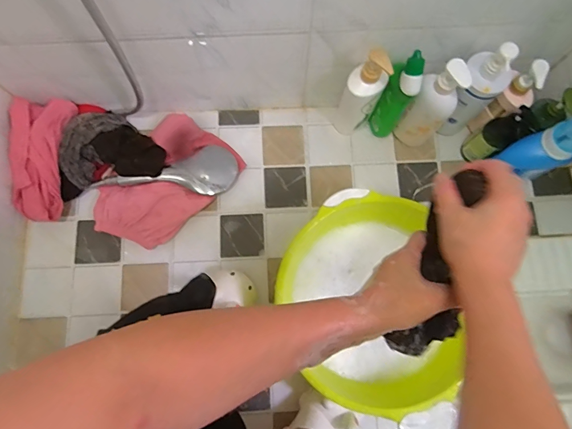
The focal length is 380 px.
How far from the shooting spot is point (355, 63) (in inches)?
28.54

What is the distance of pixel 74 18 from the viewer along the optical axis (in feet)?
1.961

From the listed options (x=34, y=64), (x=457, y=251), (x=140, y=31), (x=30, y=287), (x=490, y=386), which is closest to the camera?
(x=490, y=386)

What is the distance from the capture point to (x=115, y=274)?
2.622 feet

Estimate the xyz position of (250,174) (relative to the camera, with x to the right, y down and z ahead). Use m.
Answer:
(-0.078, -0.090, 0.849)

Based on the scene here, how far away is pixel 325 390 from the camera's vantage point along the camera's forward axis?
621 mm

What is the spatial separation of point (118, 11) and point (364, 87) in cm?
42.5

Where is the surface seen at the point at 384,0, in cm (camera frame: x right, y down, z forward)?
(15.4, -33.5, 59.6)

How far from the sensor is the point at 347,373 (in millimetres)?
721

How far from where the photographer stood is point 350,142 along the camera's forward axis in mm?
885

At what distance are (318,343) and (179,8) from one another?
52.8 cm

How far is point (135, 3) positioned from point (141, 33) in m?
0.069

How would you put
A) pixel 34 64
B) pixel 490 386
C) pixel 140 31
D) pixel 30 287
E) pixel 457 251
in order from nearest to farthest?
1. pixel 490 386
2. pixel 457 251
3. pixel 140 31
4. pixel 34 64
5. pixel 30 287

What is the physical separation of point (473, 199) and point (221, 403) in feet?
0.917

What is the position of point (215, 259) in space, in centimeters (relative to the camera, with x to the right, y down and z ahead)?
(-14.9, 9.6, 80.3)

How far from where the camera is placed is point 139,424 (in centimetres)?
25.1

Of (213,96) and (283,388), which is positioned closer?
(283,388)

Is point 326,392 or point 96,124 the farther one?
point 96,124

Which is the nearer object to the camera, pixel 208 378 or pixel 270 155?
pixel 208 378

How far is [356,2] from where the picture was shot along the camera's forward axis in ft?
1.936

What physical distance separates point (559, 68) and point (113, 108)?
947 mm

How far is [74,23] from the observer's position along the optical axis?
607 millimetres

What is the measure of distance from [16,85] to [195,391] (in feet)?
2.583
